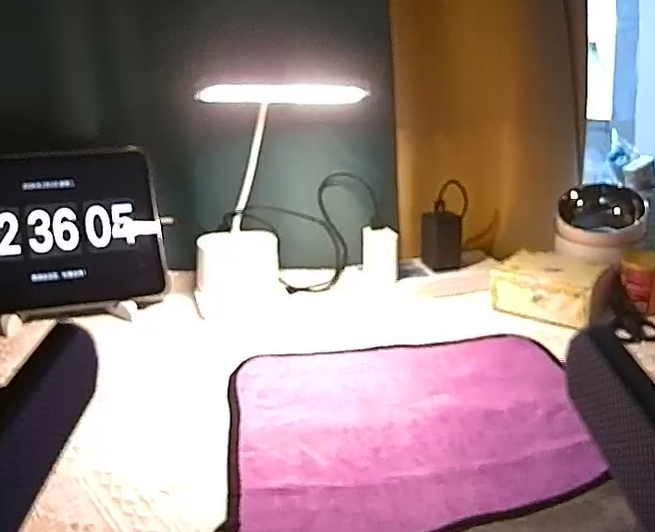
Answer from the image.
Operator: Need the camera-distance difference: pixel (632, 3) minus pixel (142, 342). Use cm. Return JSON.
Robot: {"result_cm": 150.0}
